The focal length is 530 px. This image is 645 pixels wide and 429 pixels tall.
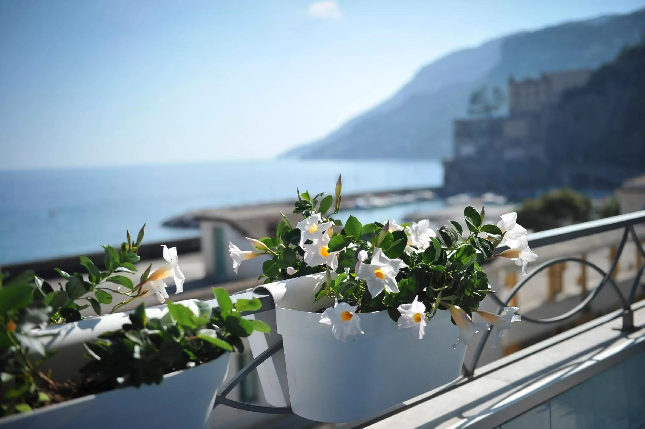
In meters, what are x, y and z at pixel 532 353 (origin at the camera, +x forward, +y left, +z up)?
(1.46, -0.58, -0.38)

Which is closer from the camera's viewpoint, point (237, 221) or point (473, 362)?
point (473, 362)

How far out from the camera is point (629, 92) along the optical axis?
50875 millimetres

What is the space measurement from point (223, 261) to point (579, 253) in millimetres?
10589

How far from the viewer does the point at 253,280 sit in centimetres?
1235

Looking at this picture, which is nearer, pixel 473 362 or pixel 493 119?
pixel 473 362

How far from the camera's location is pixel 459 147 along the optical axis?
54594 mm

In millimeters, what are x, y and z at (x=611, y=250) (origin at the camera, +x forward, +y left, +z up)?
(6461, -3531, -443)

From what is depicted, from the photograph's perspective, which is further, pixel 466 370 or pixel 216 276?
pixel 216 276

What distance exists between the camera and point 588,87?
51.8m

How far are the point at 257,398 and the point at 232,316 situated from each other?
793 centimetres

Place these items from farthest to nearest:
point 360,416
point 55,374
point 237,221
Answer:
point 237,221 → point 360,416 → point 55,374

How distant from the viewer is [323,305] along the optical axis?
0.78 meters

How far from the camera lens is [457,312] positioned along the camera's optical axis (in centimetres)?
71

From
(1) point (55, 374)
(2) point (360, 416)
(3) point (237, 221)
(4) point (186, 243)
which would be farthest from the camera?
(4) point (186, 243)

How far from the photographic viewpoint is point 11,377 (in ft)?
1.43

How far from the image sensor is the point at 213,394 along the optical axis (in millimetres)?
572

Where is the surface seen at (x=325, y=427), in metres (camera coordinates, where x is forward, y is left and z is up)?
(2.98, -0.02, -1.20)

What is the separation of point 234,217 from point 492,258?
592 inches

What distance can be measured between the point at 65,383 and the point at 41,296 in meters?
0.09

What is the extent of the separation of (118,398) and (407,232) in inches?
18.0

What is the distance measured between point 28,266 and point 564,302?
55.9 feet

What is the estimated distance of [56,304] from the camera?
55 centimetres
